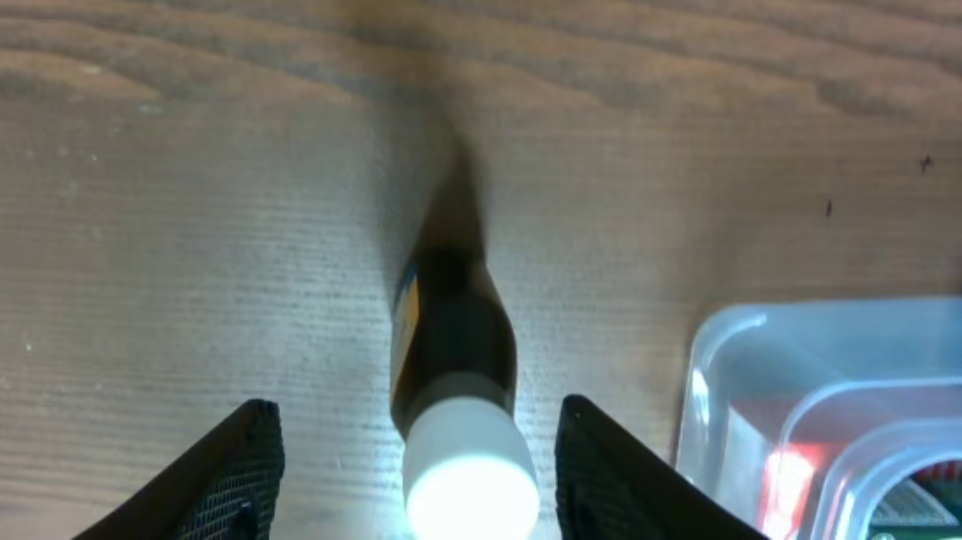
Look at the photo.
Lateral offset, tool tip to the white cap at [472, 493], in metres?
0.015 metres right
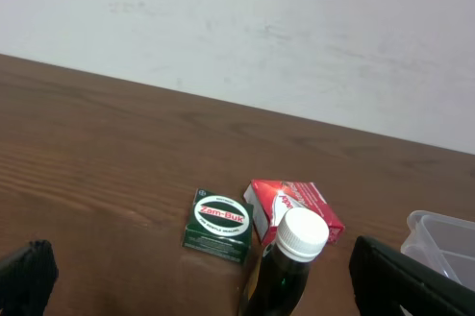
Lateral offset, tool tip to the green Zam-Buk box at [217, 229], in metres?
0.021 metres right
